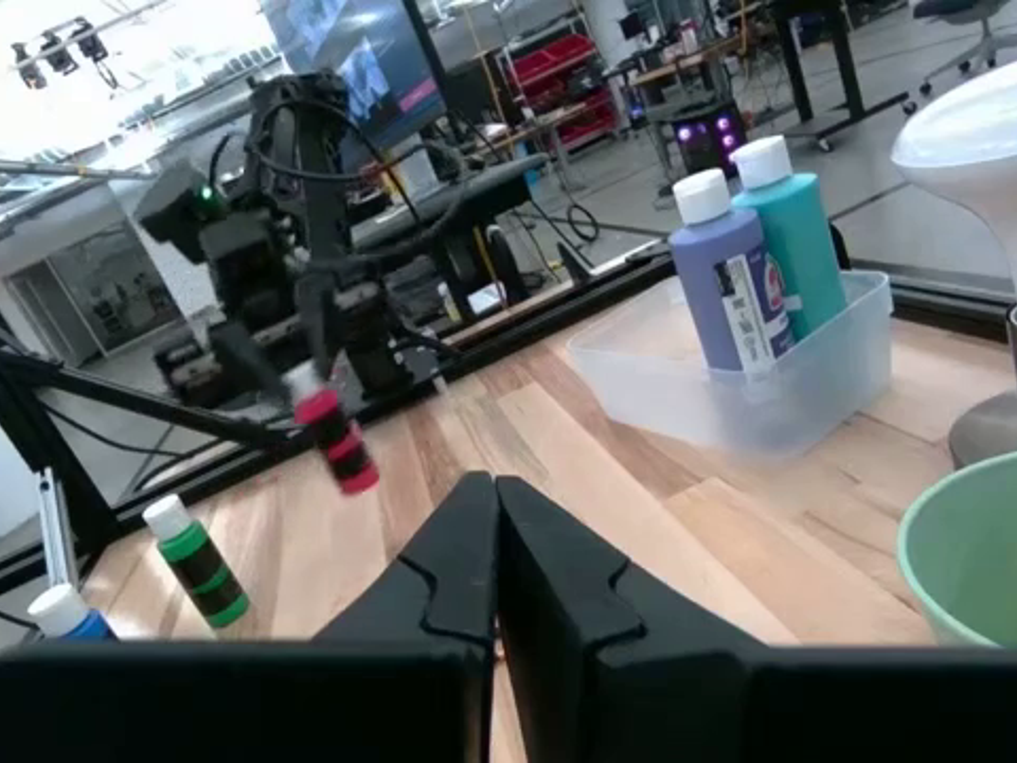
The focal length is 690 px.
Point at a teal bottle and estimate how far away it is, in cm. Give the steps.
Pixel: (780, 193)
Endpoints: (754, 143), (832, 317)
Size in pixels = √((832 − 754)² + (317 − 143)²) = 191 px
Physical size ≈ 11.1 cm
Depth = focal length × physical size ÷ size in pixels = 690 × 11.1 ÷ 191 = 40.1 cm
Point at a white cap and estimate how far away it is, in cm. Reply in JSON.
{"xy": [761, 157], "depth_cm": 39.3}
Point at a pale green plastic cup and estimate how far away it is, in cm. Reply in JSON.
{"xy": [1003, 541], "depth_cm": 18.4}
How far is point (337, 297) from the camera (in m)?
0.54
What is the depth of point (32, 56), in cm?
398.8
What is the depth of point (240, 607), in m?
0.51
